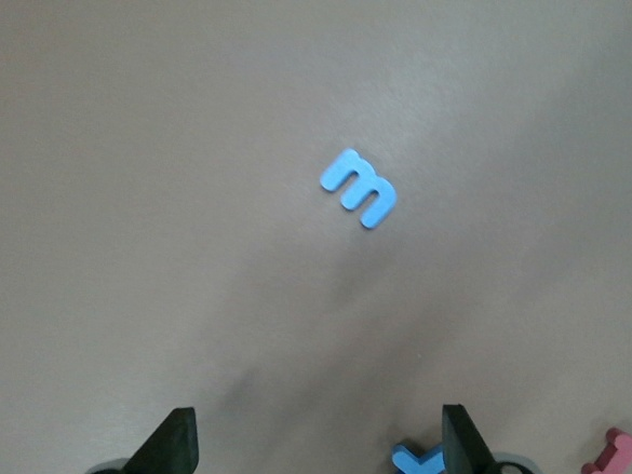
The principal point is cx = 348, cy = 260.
Prompt: Estimate where the small blue letter is relative to the camera in 3D, returning x, y, z in inches with axes x right, y down, z forward.
Response: 0.0, -1.9, 8.2

Prompt: Measured from the gripper fingertips, where does the blue cross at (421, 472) sit? Use inches and the camera axes x right, y down, z forward, and give x, y, z.
Response: 2.0, 2.0, 2.2

